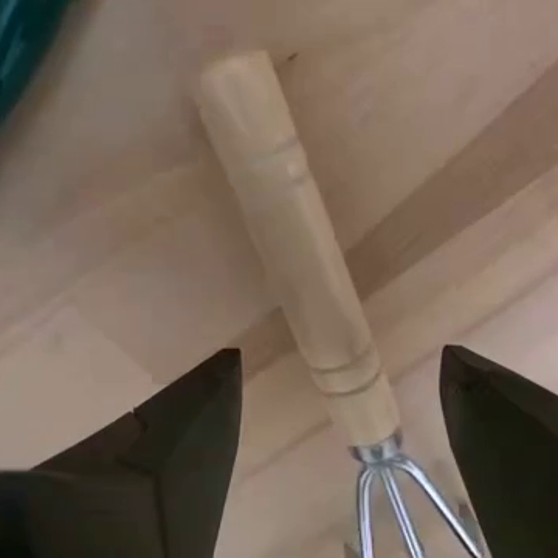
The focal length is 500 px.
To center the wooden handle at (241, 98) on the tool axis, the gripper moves 21 millimetres to the left and 55 millimetres up.
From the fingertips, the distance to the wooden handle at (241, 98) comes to 59 millimetres.
